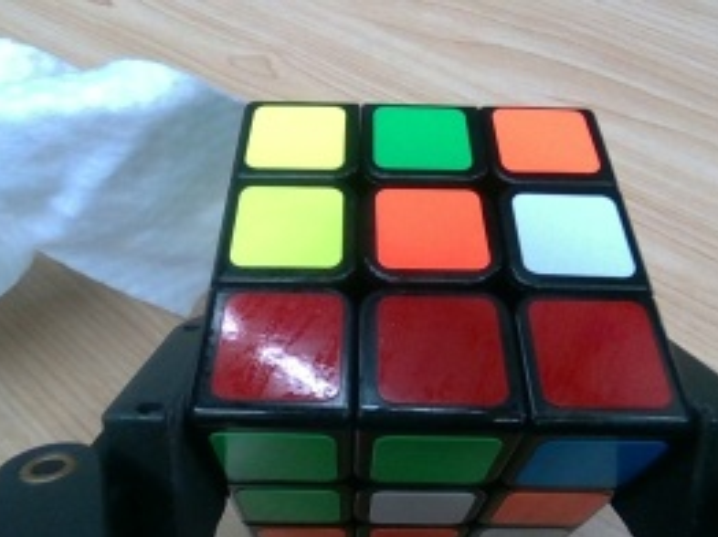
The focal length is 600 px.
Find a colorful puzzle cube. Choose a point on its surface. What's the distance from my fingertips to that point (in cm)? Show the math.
Where the fingertips would meet: at (396, 374), depth ≈ 11.2 cm
Colorful puzzle cube: at (437, 395), depth ≈ 6.7 cm
Ahead = object depth - fingertip depth = 6.7 - 11.2 = -4.5 cm
Right of the fingertips ≈ 0.1 cm
Down from the fingertips ≈ -0.1 cm
Distance = sqrt(ahead^2 + right^2 + down^2) = sqrt((-4.5)^2 + 0.1^2 + (-0.1)^2) = 4.5 cm
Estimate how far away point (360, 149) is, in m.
0.089
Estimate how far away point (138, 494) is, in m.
0.068
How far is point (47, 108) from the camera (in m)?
0.101
